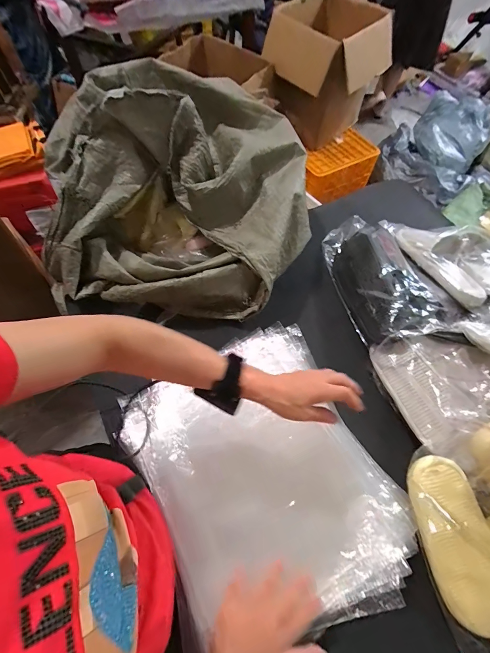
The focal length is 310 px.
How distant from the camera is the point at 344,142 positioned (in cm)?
162.1

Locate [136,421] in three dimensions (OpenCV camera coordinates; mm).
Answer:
(-189, 166, 532)

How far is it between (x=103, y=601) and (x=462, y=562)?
0.516 meters

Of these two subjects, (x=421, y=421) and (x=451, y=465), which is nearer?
(x=451, y=465)

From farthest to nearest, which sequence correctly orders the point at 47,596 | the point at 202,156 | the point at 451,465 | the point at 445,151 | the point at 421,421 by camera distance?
the point at 445,151, the point at 202,156, the point at 421,421, the point at 451,465, the point at 47,596

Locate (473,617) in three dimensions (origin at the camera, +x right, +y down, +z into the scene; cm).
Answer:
(33.0, 41.9, 44.0)

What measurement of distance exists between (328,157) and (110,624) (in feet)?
5.716

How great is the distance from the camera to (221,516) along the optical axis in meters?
0.463

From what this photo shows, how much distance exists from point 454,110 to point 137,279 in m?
1.956

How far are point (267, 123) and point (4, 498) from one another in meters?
0.815

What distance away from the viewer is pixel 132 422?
53.1 cm

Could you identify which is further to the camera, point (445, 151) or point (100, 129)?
point (445, 151)

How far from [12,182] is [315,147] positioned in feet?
4.468

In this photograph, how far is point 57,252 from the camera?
0.590 meters

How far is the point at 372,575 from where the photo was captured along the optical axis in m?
0.425

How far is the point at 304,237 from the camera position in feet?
2.104

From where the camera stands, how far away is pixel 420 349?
592 millimetres

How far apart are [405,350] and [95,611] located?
587mm

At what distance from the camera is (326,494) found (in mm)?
484

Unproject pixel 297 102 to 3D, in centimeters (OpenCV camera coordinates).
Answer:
(22.9, -98.4, 134.4)

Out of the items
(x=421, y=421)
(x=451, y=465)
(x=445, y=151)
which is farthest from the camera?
(x=445, y=151)

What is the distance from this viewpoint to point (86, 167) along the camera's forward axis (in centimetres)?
61.1

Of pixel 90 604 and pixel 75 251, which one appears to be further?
pixel 75 251
